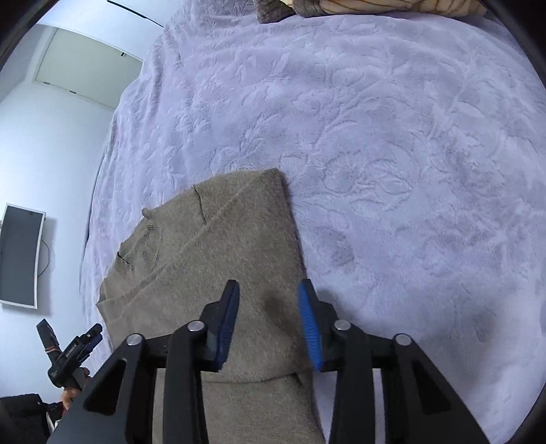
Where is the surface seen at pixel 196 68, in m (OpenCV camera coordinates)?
(-0.143, -0.324, 0.304)

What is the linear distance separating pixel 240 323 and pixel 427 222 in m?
0.15

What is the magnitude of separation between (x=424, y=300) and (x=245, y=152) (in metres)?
0.18

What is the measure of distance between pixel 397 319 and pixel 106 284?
0.48 meters

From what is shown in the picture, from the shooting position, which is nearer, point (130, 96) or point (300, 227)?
point (300, 227)

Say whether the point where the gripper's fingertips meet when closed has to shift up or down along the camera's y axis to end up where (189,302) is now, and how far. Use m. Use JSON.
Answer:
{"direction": "down", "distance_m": 0.031}

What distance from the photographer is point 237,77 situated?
0.717ft

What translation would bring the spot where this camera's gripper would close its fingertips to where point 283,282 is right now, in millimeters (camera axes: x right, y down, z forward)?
(9, -3, 13)

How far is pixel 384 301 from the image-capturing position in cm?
10.6

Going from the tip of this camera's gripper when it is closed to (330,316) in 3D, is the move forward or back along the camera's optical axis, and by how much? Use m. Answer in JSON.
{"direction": "back", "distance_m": 0.045}

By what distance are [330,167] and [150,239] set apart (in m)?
0.23

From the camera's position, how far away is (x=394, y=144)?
114mm

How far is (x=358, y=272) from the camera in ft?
0.39

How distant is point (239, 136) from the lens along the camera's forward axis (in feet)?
0.63

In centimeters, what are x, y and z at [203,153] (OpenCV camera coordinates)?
(-7.4, -9.0, 22.0)

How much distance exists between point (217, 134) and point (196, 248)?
127mm

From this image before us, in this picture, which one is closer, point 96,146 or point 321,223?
point 321,223

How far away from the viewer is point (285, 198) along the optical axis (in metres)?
0.15

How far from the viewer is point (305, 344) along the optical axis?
12.5cm

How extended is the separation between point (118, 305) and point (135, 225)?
15.0cm

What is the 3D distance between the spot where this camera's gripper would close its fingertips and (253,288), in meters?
0.03

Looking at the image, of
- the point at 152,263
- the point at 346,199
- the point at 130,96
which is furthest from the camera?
the point at 130,96

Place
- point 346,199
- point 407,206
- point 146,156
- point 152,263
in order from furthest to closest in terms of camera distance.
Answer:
point 146,156 → point 152,263 → point 346,199 → point 407,206

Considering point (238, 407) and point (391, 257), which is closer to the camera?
point (391, 257)

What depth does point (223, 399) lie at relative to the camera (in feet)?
0.50

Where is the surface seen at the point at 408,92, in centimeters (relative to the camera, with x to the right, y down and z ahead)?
(10.7, -10.7, 10.6)

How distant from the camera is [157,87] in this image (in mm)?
410
